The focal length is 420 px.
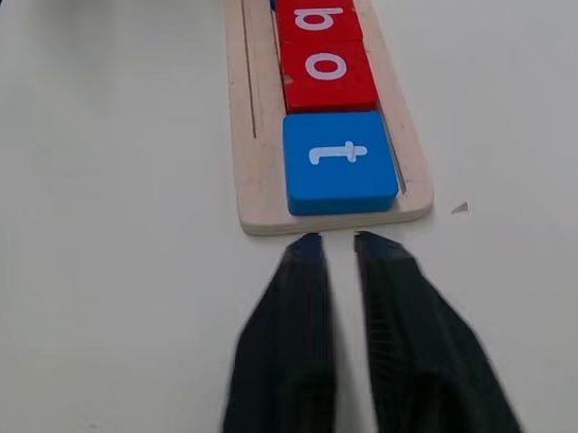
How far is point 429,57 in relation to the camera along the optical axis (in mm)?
172

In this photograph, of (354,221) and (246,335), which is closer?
(246,335)

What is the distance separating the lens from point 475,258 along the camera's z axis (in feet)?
0.43

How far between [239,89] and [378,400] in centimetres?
12.0

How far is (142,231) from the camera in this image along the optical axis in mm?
131

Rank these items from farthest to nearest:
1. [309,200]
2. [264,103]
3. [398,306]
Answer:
[264,103]
[309,200]
[398,306]

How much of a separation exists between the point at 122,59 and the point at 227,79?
44 mm

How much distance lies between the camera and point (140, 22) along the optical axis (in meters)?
0.17

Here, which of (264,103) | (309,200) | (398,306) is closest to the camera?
(398,306)

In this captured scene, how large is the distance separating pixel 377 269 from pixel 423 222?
2.60 inches

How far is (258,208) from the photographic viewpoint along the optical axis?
13.2 centimetres

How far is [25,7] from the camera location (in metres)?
0.18

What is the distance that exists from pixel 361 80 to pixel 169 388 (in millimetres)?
116

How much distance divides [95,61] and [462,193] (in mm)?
148

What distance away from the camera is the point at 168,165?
14.2cm

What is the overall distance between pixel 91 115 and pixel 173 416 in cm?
10.7

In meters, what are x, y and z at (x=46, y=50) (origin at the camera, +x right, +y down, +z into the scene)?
(-0.099, -0.067, 0.168)

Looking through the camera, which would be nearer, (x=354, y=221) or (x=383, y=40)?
(x=354, y=221)

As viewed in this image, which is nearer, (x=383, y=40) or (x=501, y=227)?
(x=501, y=227)

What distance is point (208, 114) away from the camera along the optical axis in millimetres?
153

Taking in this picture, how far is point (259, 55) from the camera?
16.3cm

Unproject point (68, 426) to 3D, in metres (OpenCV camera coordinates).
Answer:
(-0.056, 0.053, 0.106)

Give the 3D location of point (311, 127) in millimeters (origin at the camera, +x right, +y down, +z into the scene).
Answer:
(7, -29, 134)
